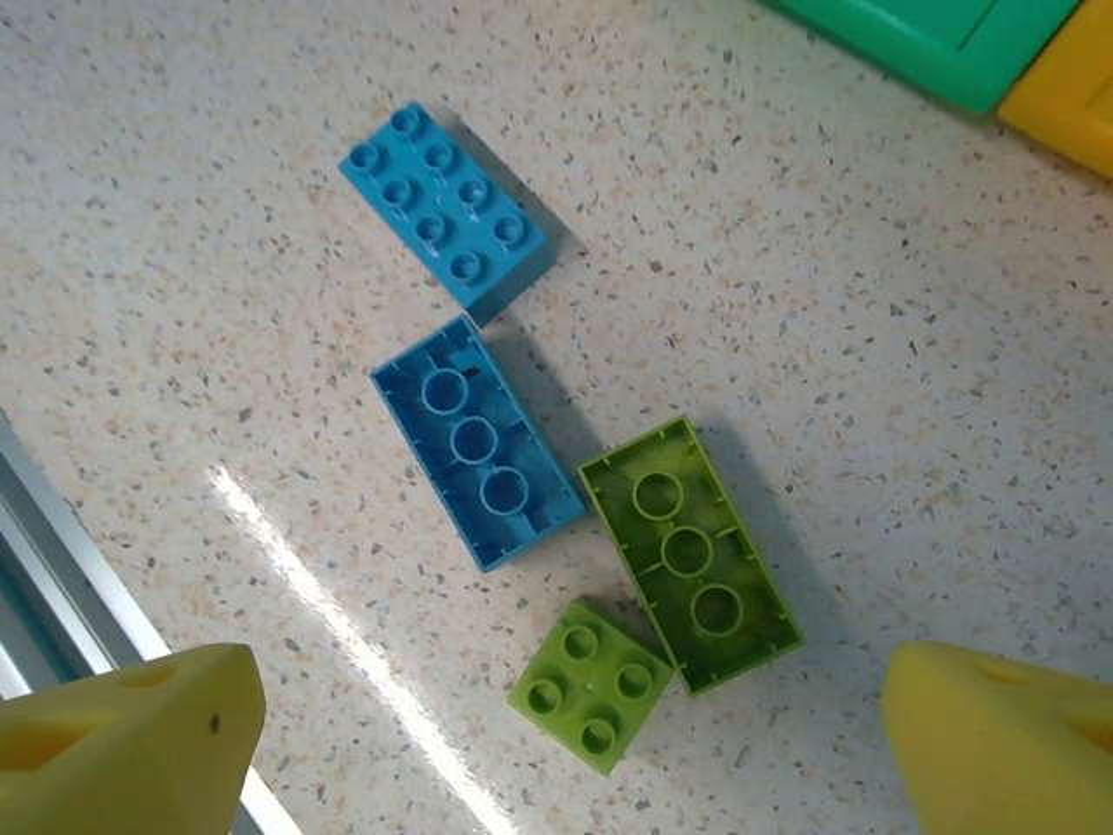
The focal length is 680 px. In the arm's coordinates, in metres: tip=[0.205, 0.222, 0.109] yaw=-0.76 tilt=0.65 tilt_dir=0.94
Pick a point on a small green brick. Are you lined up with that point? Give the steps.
Small green brick: at (590, 684)
Where the gripper would land if lowered straight down: (600, 619)
Error right in the image ≈ -0.003 m
Error up in the image ≈ -0.016 m
Image right, in the arm's axes = (cos(yaw), sin(yaw)) = (cos(-0.76), sin(-0.76)) = (0.725, -0.689)
Image up, in the arm's axes = (-sin(yaw), cos(yaw)) = (0.689, 0.725)
Move = error right × image right + error up × image up = -0.003 × (0.725, -0.689) + (-0.016) × (0.689, 0.725) = (-0.013, -0.010) m
New position = tip + move = (0.205, 0.222) + (-0.013, -0.010) = (0.192, 0.212) m
Length of the move = √((-0.013)² + (-0.010)²) = 0.016 m
Lined up (within 0.02 m)? 0.016 < 0.02, so yes
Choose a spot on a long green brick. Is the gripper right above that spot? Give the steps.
Long green brick: at (689, 554)
Where the gripper would land if lowered straight down: (600, 619)
Error right in the image ≈ 0.024 m
Error up in the image ≈ 0.016 m
Image right, in the arm's axes = (cos(yaw), sin(yaw)) = (cos(-0.76), sin(-0.76)) = (0.725, -0.689)
Image up, in the arm's axes = (-sin(yaw), cos(yaw)) = (0.689, 0.725)
Move = error right × image right + error up × image up = 0.024 × (0.725, -0.689) + 0.016 × (0.689, 0.725) = (0.028, -0.005) m
New position = tip + move = (0.205, 0.222) + (0.028, -0.005) = (0.233, 0.217) m
Length of the move = √(0.028² + (-0.005)²) = 0.028 m
Lined up (within 0.02 m)? 0.028 ≥ 0.02, so no
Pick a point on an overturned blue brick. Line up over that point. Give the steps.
Overturned blue brick: at (475, 442)
Where the gripper would land if lowered straight down: (600, 619)
Error right in the image ≈ -0.033 m
Error up in the image ≈ 0.048 m
Image right, in the arm's axes = (cos(yaw), sin(yaw)) = (cos(-0.76), sin(-0.76)) = (0.725, -0.689)
Image up, in the arm's axes = (-sin(yaw), cos(yaw)) = (0.689, 0.725)
Move = error right × image right + error up × image up = -0.033 × (0.725, -0.689) + 0.048 × (0.689, 0.725) = (0.009, 0.058) m
New position = tip + move = (0.205, 0.222) + (0.009, 0.058) = (0.214, 0.280) m
Length of the move = √(0.009² + 0.058²) = 0.059 m
Lined up before the move (within 0.02 m)? 0.059 ≥ 0.02, so no
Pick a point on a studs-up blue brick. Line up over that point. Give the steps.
Studs-up blue brick: at (449, 209)
Where the gripper would land if lowered straight down: (600, 619)
Error right in the image ≈ -0.041 m
Error up in the image ≈ 0.116 m
Image right, in the arm's axes = (cos(yaw), sin(yaw)) = (cos(-0.76), sin(-0.76)) = (0.725, -0.689)
Image up, in the arm's axes = (-sin(yaw), cos(yaw)) = (0.689, 0.725)
Move = error right × image right + error up × image up = -0.041 × (0.725, -0.689) + 0.116 × (0.689, 0.725) = (0.050, 0.112) m
New position = tip + move = (0.205, 0.222) + (0.050, 0.112) = (0.255, 0.334) m
Length of the move = √(0.050² + 0.112²) = 0.123 m
Lined up before the move (within 0.02 m)? 0.123 ≥ 0.02, so no
